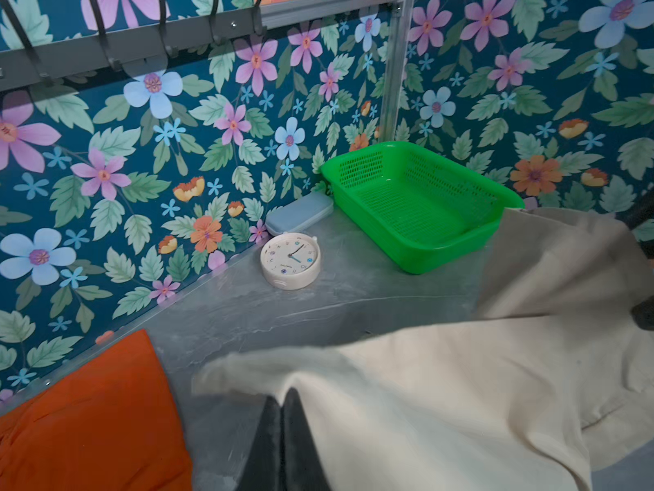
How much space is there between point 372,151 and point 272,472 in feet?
2.506

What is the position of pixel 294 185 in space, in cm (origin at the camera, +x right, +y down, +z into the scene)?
(-8.7, -14.0, 68.7)

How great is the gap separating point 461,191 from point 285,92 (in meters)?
0.431

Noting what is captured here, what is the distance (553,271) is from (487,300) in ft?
0.161

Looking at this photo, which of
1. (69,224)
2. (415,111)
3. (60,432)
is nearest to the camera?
(60,432)

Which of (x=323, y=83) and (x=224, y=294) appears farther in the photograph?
(x=323, y=83)

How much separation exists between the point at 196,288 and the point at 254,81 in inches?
15.93

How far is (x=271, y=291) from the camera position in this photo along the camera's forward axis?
0.532 meters

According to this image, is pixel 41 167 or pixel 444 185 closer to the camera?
pixel 41 167

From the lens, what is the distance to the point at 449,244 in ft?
1.595

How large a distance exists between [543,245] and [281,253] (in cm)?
41.9

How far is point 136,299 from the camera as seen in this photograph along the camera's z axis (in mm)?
487

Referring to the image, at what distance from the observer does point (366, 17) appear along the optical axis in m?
0.638

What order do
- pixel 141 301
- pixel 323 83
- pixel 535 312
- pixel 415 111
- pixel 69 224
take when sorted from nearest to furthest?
1. pixel 535 312
2. pixel 69 224
3. pixel 141 301
4. pixel 323 83
5. pixel 415 111

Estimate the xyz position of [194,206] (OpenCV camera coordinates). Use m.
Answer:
(-0.265, -0.071, 0.508)

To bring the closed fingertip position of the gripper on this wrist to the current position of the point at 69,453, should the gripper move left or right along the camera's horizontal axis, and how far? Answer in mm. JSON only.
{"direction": "left", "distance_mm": 318}

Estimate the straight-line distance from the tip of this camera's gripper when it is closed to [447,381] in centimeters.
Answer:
18.2

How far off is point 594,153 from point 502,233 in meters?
0.507

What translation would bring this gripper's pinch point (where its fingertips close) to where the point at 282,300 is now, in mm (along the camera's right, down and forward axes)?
(-74, 48, 425)

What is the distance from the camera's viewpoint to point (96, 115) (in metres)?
0.343

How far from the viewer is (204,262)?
57.1cm

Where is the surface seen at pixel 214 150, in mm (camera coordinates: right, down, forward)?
(-216, -168, 496)

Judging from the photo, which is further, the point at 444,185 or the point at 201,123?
the point at 444,185

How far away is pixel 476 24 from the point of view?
0.628m

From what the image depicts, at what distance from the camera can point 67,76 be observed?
0.280m

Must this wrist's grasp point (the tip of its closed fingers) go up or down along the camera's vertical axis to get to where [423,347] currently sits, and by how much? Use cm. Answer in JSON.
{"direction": "down", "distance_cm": 2.4}

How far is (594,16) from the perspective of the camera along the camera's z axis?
533mm
